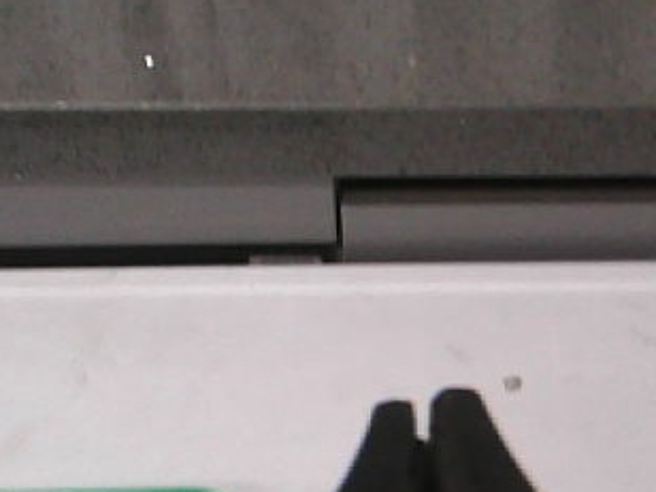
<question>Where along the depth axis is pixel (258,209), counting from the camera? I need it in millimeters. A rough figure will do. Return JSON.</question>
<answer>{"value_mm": 559}</answer>
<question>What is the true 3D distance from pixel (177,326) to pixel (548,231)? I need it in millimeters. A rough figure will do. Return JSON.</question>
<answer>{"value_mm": 200}</answer>
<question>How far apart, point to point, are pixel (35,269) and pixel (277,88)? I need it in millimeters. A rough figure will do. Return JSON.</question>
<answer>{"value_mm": 169}</answer>
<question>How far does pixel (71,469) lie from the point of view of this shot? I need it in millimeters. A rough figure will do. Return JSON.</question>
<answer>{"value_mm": 459}</answer>
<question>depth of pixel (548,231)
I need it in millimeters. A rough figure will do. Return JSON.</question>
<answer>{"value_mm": 557}</answer>
